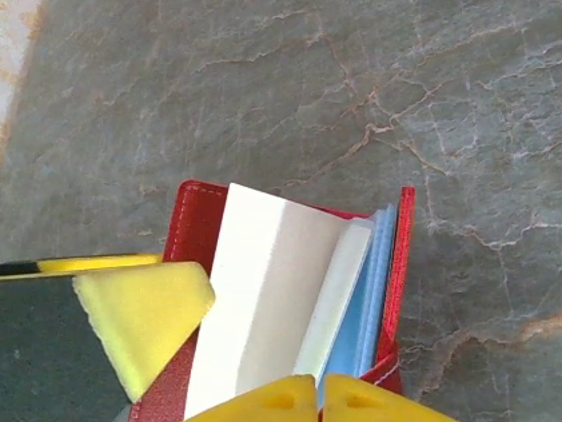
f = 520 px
The actual distance between the point at (99, 295) and the point at (459, 166) is close to 12.9 cm.
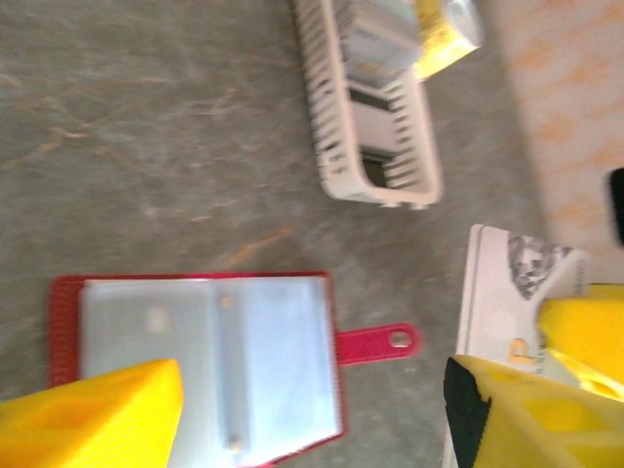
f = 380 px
The actual distance between the point at (422, 178) and the point at (597, 186) is close to 46.6 cm.
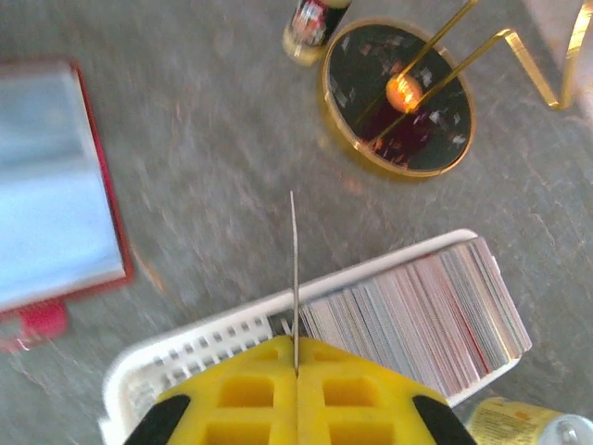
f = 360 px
The actual distance between the point at (272, 306) and the point at (84, 403) is close to 12.3 cm.
